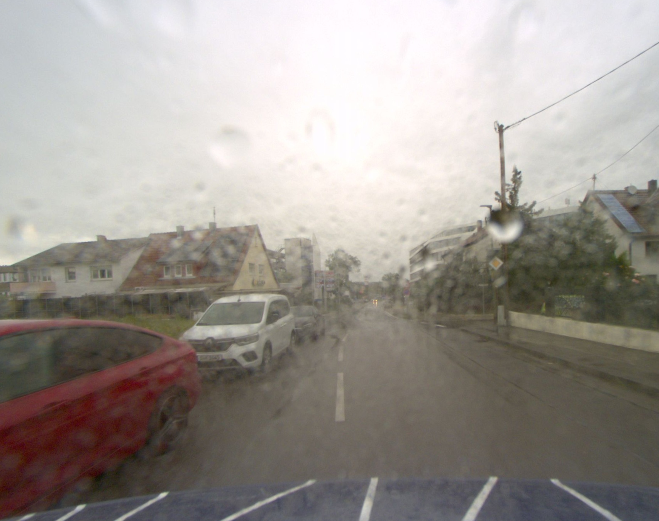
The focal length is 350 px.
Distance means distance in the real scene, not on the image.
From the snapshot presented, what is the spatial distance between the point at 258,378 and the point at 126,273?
110ft

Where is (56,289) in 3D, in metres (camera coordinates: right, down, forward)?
(-26.29, 3.20, 38.34)

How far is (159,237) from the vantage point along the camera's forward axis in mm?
39668

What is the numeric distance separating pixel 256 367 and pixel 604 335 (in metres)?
9.30

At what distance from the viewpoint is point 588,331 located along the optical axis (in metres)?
9.44

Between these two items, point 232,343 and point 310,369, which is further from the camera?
point 310,369

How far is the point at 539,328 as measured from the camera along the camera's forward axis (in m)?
12.5

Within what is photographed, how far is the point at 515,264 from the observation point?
25913 mm

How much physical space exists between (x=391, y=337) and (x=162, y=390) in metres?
11.8

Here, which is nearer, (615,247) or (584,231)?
(615,247)

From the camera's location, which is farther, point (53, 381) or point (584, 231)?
point (584, 231)

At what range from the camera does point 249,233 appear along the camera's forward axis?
35.7m

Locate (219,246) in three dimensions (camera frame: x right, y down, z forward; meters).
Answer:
(-10.10, -1.13, 35.62)

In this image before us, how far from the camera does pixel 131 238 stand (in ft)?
135

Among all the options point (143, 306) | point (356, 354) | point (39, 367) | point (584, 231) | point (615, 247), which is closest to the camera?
point (39, 367)

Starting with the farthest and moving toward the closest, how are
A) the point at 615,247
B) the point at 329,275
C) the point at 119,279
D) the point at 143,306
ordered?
1. the point at 329,275
2. the point at 119,279
3. the point at 143,306
4. the point at 615,247

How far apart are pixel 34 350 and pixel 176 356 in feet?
5.71

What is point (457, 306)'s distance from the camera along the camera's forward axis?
2678 centimetres

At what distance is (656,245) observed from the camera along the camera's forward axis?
28.7 m

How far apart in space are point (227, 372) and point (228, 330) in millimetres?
1118

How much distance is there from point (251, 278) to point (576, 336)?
28820 mm

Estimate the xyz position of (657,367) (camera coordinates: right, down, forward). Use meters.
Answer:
(7.08, 2.27, 6.47)

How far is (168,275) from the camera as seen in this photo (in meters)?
35.1
